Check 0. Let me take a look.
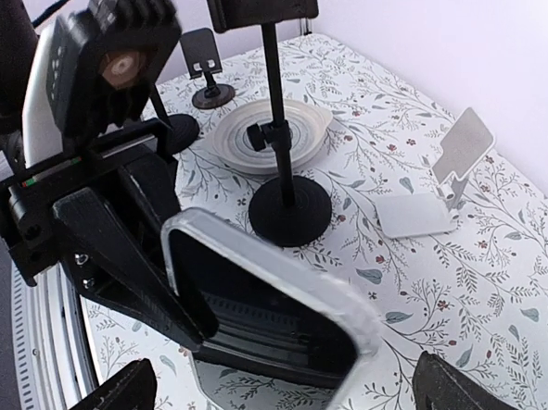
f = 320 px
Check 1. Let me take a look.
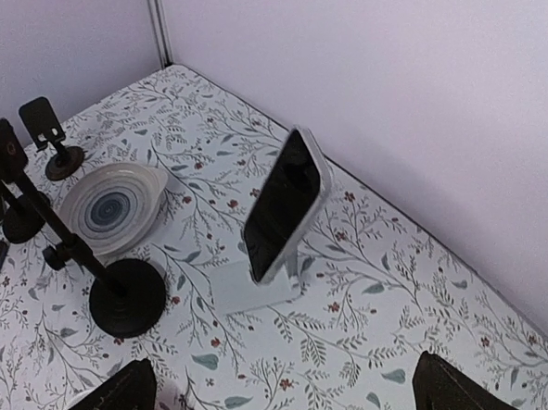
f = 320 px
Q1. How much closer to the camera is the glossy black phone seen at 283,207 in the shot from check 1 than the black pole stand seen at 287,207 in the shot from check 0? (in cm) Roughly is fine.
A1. 15 cm

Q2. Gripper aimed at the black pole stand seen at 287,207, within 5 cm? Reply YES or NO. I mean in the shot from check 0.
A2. NO

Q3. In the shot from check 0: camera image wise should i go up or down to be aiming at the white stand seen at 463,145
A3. up

